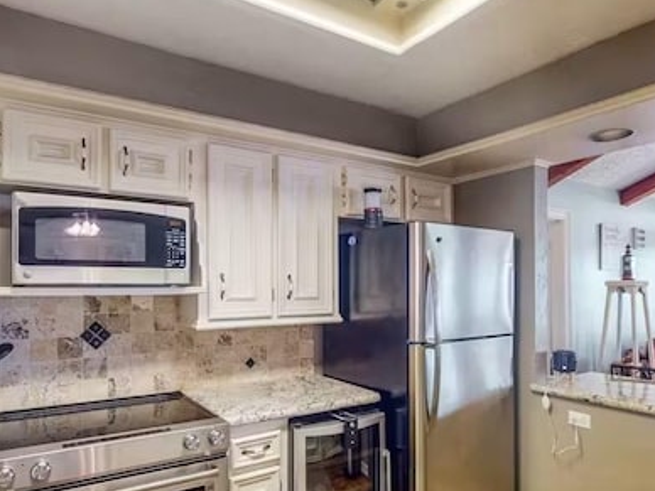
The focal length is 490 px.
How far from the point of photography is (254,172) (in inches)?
96.8

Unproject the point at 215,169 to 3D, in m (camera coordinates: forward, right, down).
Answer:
(2.35, -0.52, -0.35)

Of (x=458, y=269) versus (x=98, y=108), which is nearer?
(x=98, y=108)

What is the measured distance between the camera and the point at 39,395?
2.18m

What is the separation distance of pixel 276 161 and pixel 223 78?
446 mm

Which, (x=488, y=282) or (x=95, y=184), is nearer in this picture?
(x=95, y=184)

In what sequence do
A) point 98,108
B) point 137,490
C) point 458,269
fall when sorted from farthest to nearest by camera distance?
1. point 458,269
2. point 98,108
3. point 137,490

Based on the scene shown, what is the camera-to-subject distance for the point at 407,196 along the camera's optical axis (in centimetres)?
299

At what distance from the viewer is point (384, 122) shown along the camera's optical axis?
2900mm

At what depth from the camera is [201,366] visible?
8.39 feet

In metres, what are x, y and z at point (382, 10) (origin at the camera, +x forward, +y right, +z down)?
(2.14, 0.24, -0.98)

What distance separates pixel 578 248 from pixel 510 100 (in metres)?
2.78

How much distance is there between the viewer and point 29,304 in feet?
7.21

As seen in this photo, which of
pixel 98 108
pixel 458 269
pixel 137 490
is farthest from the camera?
pixel 458 269

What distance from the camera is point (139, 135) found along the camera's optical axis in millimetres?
2191

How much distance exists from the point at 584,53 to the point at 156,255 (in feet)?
6.69

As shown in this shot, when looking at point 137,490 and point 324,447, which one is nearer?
point 137,490

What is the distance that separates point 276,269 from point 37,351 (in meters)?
1.13

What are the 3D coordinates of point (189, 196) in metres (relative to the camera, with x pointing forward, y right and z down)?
(2.28, -0.62, -0.22)

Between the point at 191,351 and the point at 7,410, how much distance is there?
2.67ft

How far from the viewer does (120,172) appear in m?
2.13

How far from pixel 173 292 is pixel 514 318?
1.88 metres

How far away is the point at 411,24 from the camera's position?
7.14 ft
